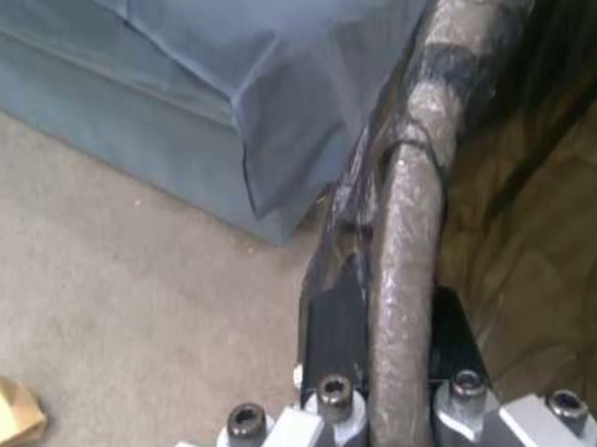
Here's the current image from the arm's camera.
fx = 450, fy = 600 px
point (x=216, y=98) distance from viewpoint	0.59 meters
camera depth of point (x=29, y=264)	0.74 meters
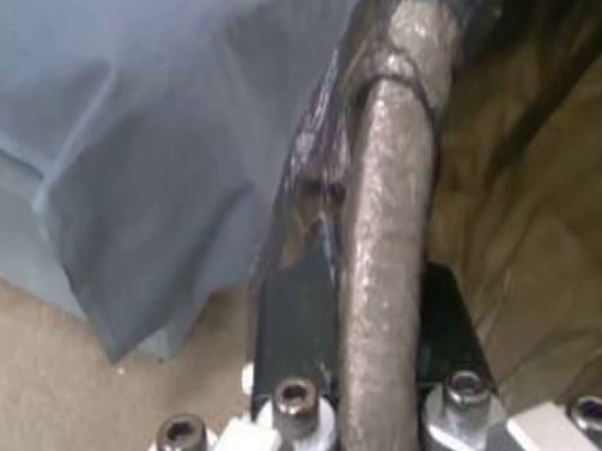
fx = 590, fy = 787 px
point (x=230, y=69) distance from viewpoint	0.43 meters
camera depth of point (x=54, y=358)	0.60 meters
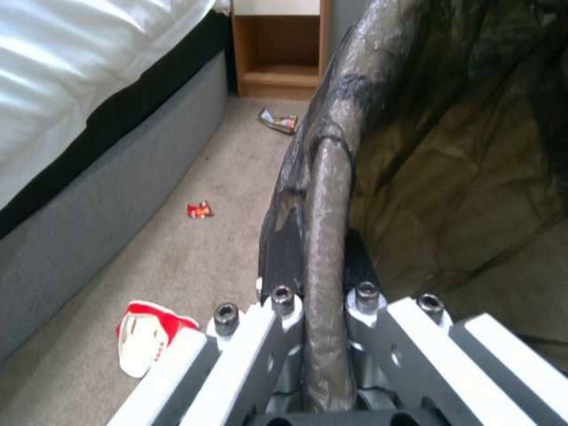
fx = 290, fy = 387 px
point (x=286, y=122) distance from viewpoint	1.16 meters
camera depth of point (x=53, y=377)	0.52 meters
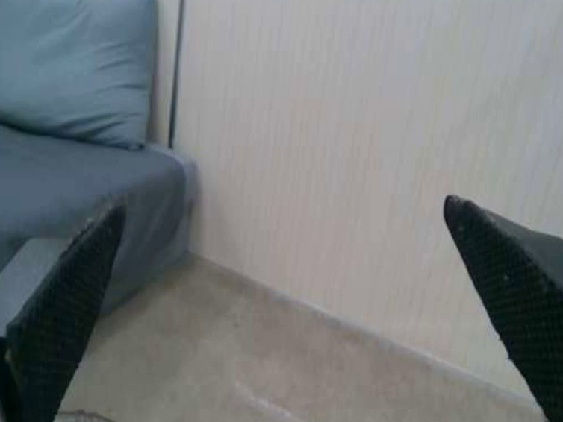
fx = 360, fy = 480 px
point (x=140, y=348) distance from viewpoint	0.91 meters
camera depth of point (x=106, y=62)	1.14 meters
